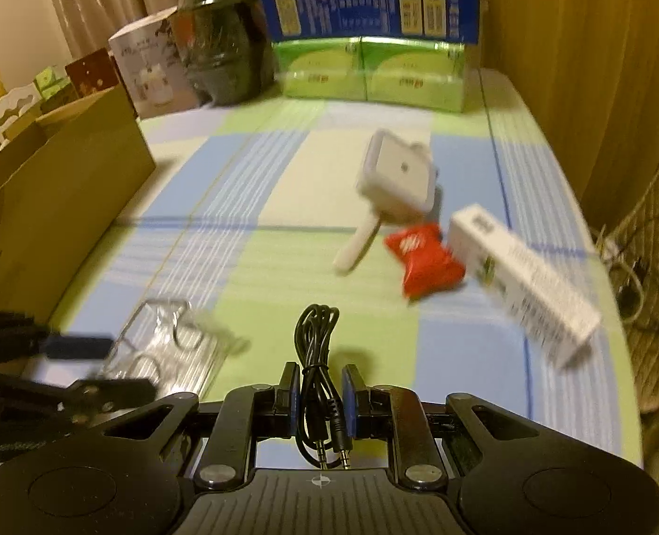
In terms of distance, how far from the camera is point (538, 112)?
22.10 inches

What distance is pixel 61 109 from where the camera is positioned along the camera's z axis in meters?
0.342

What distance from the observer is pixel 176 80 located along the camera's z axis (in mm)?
486

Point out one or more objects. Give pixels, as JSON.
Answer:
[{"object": "coiled black audio cable", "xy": [319, 339]}]

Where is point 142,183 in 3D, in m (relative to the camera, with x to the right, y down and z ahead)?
(-0.235, -0.110, 0.393)

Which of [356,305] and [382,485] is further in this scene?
[356,305]

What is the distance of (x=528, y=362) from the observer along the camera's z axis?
19.4cm

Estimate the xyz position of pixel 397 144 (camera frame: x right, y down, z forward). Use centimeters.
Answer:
(5.7, -10.3, 27.9)

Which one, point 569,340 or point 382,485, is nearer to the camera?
point 382,485

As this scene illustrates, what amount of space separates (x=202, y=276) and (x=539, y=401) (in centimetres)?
26.6

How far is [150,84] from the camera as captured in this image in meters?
0.490

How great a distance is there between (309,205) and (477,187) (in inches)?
6.35

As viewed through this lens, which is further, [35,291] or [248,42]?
[248,42]

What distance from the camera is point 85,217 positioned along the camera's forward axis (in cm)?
30.6

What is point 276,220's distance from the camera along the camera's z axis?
31.0cm

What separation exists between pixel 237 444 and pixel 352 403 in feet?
0.146

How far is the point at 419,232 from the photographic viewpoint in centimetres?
25.2

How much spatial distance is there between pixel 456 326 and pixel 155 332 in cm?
21.4
